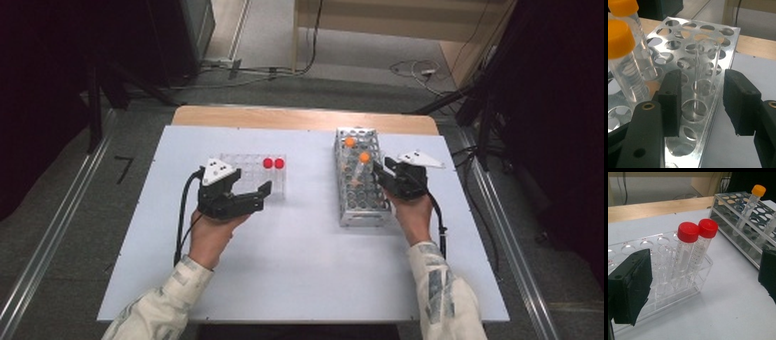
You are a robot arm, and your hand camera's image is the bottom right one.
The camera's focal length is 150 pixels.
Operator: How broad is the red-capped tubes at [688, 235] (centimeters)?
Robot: roughly 2.0 cm
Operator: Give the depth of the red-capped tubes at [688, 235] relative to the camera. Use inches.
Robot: roughly 5.6 in
